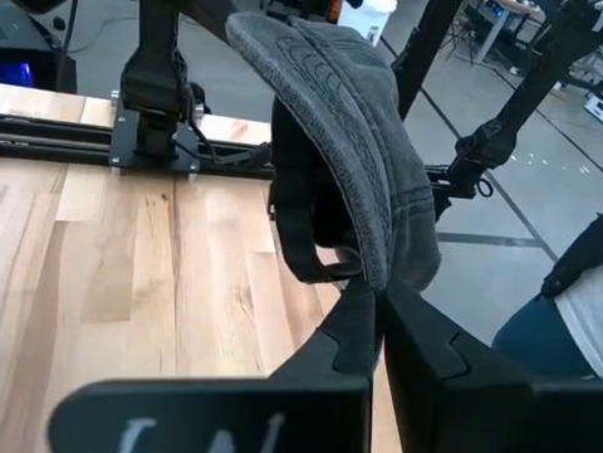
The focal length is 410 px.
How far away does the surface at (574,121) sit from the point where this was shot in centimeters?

477.3 cm

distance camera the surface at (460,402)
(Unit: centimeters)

5.1 cm

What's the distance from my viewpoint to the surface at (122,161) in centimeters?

62.2 cm

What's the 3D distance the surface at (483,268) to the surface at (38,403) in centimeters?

215.3 cm

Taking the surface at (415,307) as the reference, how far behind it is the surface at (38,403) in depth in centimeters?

30.7 cm

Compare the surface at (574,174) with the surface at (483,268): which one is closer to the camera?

the surface at (483,268)

